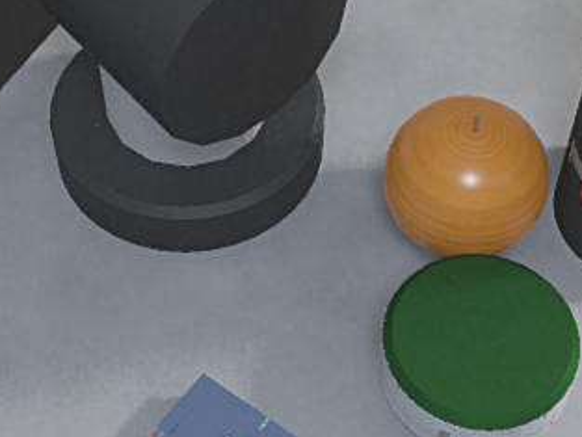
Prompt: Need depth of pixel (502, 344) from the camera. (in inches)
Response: Approx. 22.2in.

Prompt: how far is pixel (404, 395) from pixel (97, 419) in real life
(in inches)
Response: Approx. 5.2in.

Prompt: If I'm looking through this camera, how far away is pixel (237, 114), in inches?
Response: Approx. 22.4in.

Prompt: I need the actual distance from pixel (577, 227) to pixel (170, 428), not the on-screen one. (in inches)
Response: Approx. 8.1in.

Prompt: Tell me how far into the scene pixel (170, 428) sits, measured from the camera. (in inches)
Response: Approx. 22.4in.

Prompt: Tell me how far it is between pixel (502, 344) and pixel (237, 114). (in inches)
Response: Approx. 5.8in.

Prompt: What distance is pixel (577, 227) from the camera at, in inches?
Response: Approx. 24.4in.

